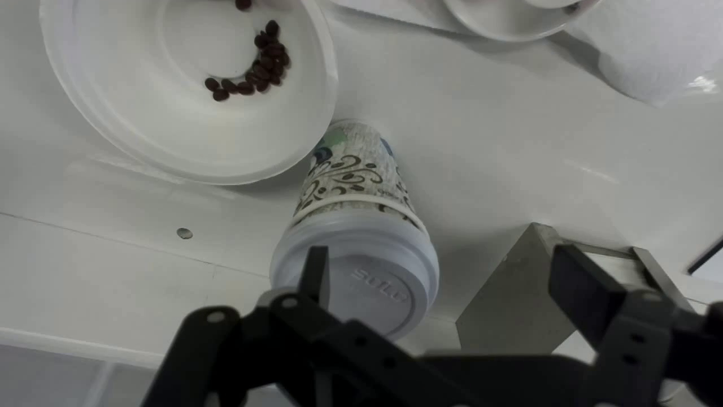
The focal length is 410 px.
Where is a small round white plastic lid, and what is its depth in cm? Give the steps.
Pixel: (382, 255)
Endpoints: (283, 236), (436, 294)
Apparent size = √((436 − 283)² + (294 − 236)²) = 164 px
Real size ≈ 8.2 cm
Depth = focal length × real size ÷ apparent size = 410 × 8.2 ÷ 164 = 20.5 cm
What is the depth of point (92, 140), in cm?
31.5
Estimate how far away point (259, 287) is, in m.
0.416
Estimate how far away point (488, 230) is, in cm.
38.8
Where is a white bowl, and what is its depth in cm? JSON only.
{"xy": [136, 50], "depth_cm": 25.9}
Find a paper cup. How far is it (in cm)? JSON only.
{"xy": [355, 216], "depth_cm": 19.5}
